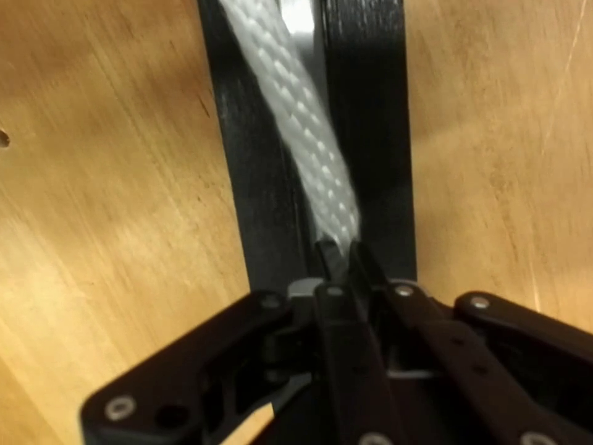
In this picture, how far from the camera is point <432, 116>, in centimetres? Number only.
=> 21.5
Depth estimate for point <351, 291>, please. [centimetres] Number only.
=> 13.0
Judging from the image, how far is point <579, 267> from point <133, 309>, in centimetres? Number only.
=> 23.9
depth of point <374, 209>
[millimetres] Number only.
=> 169
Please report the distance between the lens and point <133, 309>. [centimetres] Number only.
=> 25.9
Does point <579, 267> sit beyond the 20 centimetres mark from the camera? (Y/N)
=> Y
